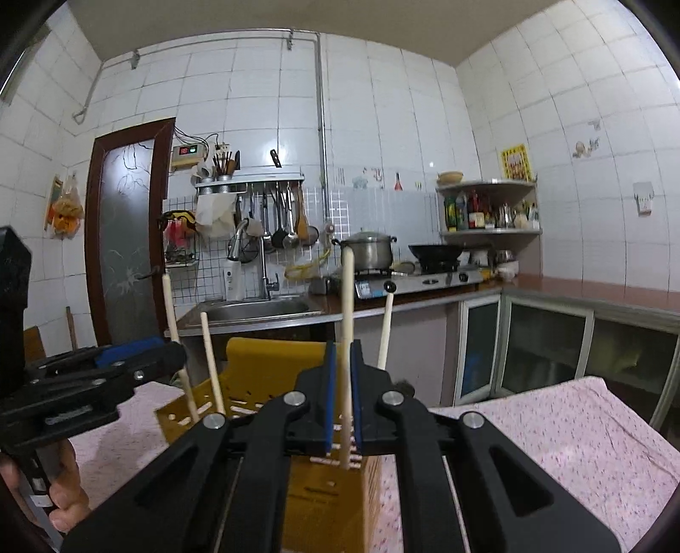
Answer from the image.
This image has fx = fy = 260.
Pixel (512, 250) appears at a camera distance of 1.63m.
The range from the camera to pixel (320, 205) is 1.46m.
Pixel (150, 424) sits 0.26m from the camera.
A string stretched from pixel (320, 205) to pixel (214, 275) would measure 0.71m.
